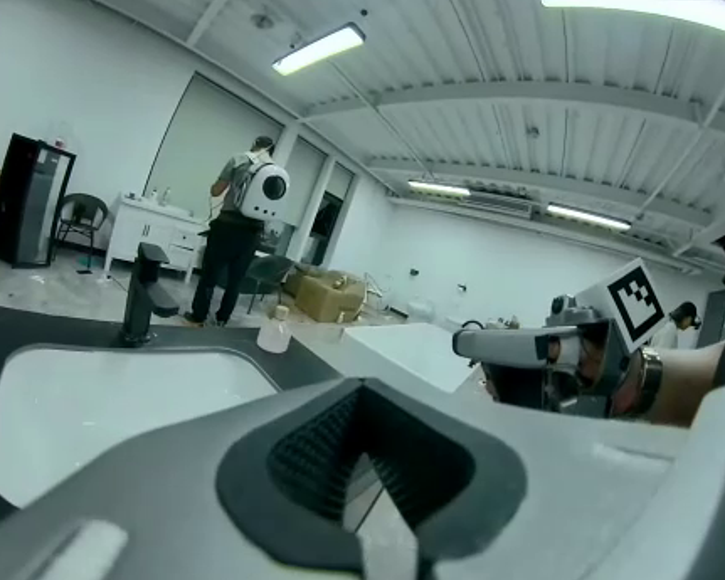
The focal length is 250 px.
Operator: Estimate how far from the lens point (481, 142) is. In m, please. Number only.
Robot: 2.619
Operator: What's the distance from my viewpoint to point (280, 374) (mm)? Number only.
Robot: 522
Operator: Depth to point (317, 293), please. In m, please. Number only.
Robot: 3.276
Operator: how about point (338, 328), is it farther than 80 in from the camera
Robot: yes
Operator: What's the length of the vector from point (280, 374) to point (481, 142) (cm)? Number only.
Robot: 331.2
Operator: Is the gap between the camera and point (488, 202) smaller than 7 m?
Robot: yes
